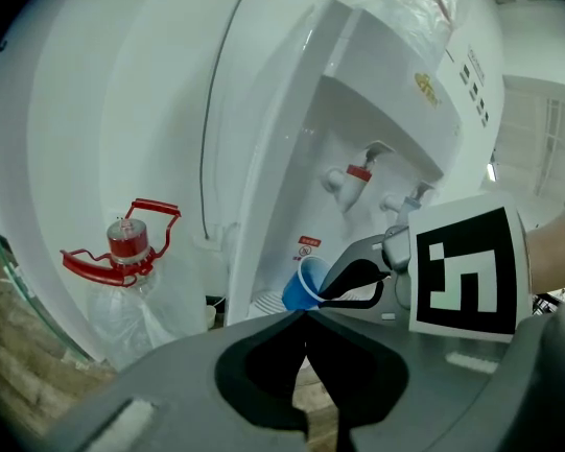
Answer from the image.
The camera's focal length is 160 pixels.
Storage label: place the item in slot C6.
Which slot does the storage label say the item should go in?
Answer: Slot C6
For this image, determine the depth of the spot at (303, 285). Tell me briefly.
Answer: 182 millimetres or so.
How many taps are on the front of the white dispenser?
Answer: There are two taps on the dispenser.
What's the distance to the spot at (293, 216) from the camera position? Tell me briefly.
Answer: 196 millimetres.
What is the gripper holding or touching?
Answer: A blue cup
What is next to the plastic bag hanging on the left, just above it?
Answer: A red-handled object with a round red top is just above the plastic bag.
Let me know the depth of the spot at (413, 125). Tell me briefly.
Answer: About 128 millimetres.
